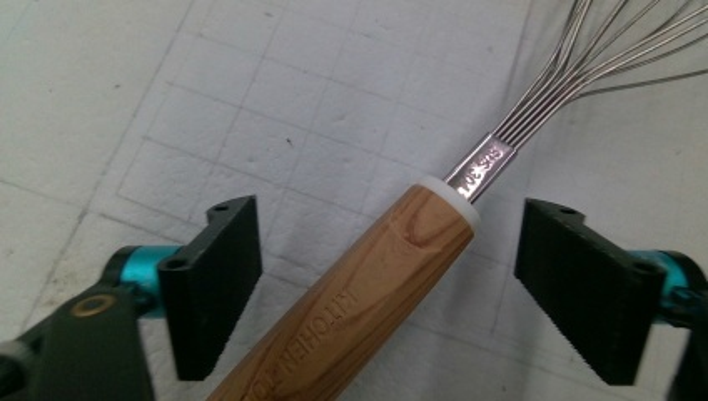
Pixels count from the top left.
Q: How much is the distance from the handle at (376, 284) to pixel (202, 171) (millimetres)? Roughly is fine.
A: approximately 65 mm
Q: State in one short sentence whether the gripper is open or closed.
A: The gripper is open.
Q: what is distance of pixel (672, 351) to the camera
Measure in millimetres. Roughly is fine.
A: approximately 103 mm
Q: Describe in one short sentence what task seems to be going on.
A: The gripper seems to be getting ready to grasp a whisk lying on a white surface.
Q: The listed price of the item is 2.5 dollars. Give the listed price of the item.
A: 2.5 dollars
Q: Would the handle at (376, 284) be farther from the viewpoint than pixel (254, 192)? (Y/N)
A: N
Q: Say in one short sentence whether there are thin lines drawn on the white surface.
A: Yes, thin grid-like lines are drawn on the white surface.
